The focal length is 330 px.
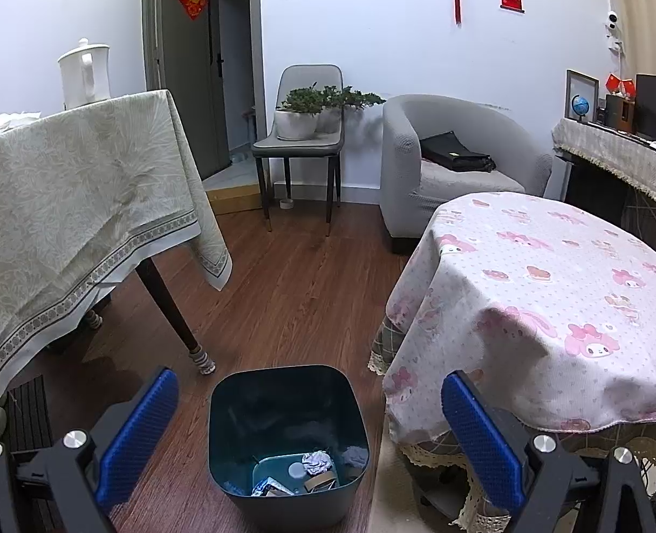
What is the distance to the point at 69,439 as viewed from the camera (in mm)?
59

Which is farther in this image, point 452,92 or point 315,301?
point 452,92

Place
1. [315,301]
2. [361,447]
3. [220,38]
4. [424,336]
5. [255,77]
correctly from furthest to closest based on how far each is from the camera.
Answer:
[220,38], [255,77], [315,301], [361,447], [424,336]

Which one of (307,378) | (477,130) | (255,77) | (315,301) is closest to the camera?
(307,378)

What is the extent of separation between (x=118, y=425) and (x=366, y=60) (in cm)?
190.3

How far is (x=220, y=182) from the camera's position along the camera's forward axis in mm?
2466

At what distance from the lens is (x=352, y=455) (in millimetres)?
511

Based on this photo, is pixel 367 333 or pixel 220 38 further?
pixel 220 38

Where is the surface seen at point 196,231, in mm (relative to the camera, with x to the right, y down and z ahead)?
(-247, -68, 590)

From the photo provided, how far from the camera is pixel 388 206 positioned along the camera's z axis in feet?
4.516

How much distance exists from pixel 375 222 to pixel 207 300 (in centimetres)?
97.1

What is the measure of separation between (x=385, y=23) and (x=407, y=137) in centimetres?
90.0

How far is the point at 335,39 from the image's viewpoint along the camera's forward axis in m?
1.514

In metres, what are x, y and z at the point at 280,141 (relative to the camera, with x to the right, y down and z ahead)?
(-0.227, -0.615, 1.530)

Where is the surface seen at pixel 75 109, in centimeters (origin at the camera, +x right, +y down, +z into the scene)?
(-33.5, -21.7, 31.2)

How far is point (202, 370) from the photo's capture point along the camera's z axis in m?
0.841

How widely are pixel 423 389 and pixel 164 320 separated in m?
0.968

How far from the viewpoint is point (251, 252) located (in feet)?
4.764

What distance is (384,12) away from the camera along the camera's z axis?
1382mm

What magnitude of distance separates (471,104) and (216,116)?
2111mm

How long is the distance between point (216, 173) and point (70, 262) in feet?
8.612

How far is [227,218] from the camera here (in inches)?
71.51

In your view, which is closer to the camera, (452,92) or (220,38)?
(452,92)
